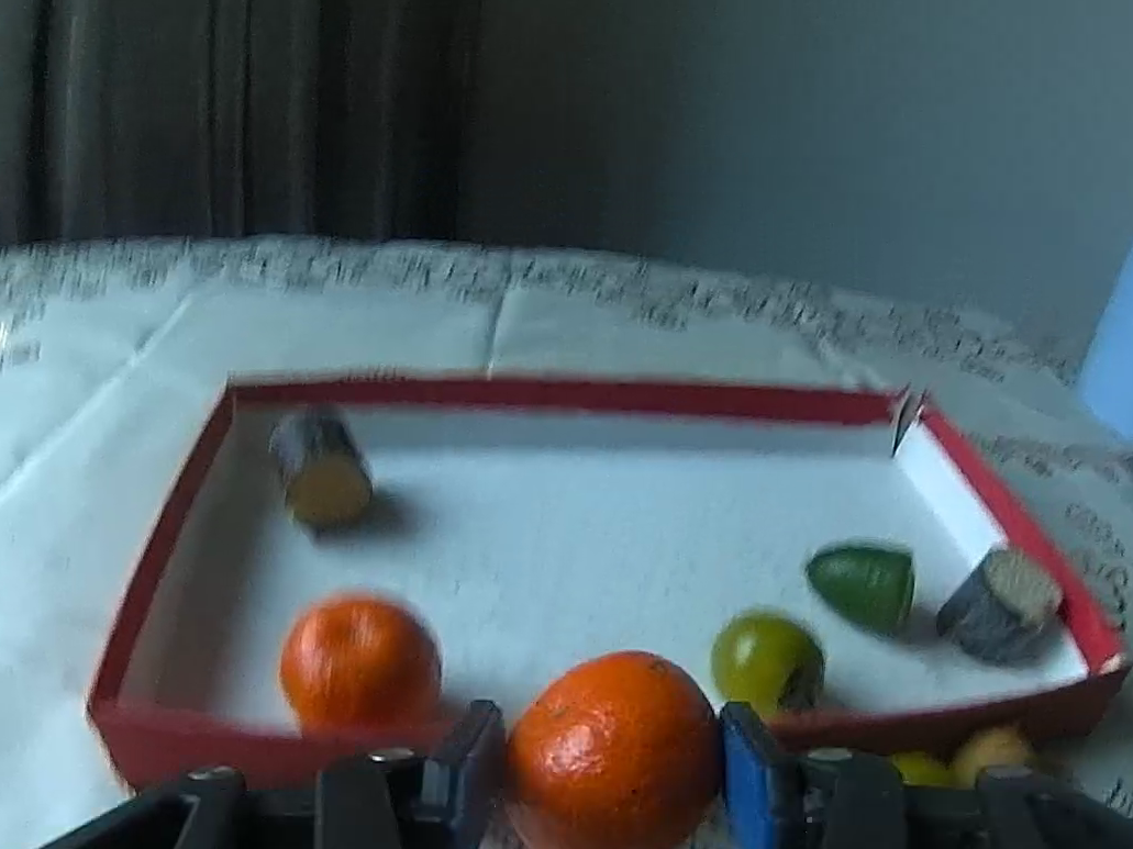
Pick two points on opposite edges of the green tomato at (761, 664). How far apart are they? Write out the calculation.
True size ~ 3.3 cm
Opposite edges: (710, 664), (824, 664)
Size in the image = 824 - 710 = 114 px
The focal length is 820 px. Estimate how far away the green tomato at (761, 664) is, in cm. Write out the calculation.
Distance from the camera = focal length * true size / size in the image = 820 * 3.3 / 114 = 23.7 cm
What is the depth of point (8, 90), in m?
0.50
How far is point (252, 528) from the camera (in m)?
0.28
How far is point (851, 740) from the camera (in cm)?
20.4
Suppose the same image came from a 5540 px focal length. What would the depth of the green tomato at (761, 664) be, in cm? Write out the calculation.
Distance from the camera = focal length * true size / size in the image = 5540 * 3.3 / 114 = 160.4 cm
